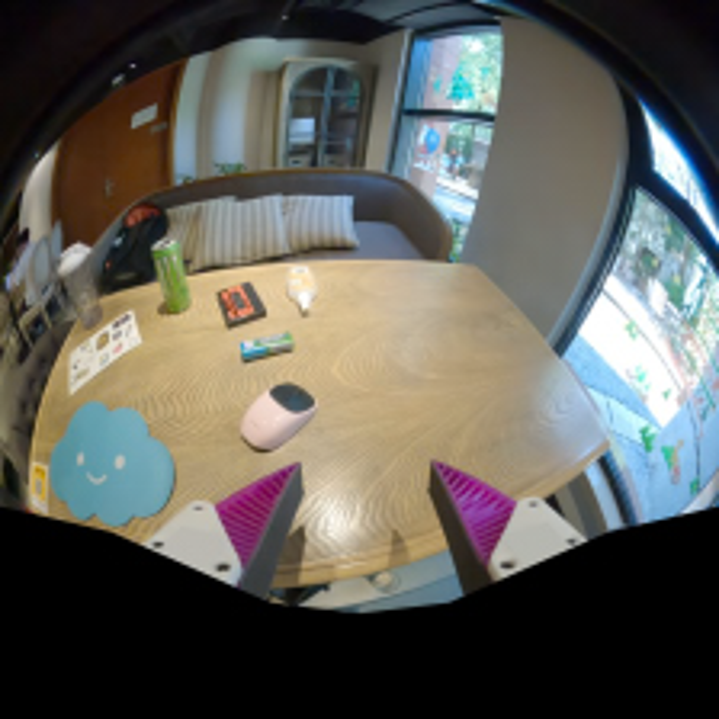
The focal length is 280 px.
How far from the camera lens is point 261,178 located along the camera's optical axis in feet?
3.995

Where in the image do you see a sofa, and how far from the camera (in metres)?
(383, 239), 1.265 metres

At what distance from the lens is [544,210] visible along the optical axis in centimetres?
80.9

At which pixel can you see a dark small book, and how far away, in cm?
(242,306), 48.7 cm

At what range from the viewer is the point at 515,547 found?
0.213 feet

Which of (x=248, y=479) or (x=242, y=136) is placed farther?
(x=242, y=136)

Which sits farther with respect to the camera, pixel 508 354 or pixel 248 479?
pixel 508 354

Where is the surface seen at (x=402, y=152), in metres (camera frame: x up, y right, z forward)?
(1.728, 0.359, 1.861)

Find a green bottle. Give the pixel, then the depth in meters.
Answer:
[171, 274], 0.421 meters

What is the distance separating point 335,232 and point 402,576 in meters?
1.376

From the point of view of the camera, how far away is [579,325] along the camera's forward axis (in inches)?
33.91

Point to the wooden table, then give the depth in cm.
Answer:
(418, 370), 43.9 cm

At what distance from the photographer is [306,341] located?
18.13 inches

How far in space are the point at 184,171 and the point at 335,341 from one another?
9.583 ft

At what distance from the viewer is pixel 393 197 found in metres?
1.381

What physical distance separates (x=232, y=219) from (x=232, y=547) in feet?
4.470

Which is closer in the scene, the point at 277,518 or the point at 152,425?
the point at 277,518

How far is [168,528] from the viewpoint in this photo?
0.071 m

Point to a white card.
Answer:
(101, 348)

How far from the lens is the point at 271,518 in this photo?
0.096 m

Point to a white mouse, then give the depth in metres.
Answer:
(280, 412), 0.321 metres

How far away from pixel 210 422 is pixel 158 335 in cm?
24.4

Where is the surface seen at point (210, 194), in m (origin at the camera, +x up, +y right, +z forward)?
(0.910, -0.828, 1.184)
